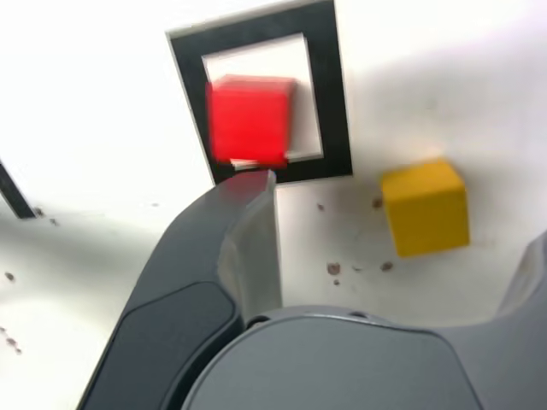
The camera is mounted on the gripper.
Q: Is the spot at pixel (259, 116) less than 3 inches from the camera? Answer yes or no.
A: No.
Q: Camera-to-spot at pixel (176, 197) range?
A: The spot at pixel (176, 197) sits 9.9 inches from the camera.
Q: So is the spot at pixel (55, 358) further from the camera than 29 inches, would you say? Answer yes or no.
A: No.
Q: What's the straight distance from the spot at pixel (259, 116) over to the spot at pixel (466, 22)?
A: The distance separating the spot at pixel (259, 116) and the spot at pixel (466, 22) is roughly 4.6 inches.
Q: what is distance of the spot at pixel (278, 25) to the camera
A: The camera is separated from the spot at pixel (278, 25) by 7.2 inches.
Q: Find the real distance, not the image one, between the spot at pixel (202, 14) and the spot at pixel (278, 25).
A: In the real scene, the spot at pixel (202, 14) and the spot at pixel (278, 25) are separated by 1.7 inches, point to point.
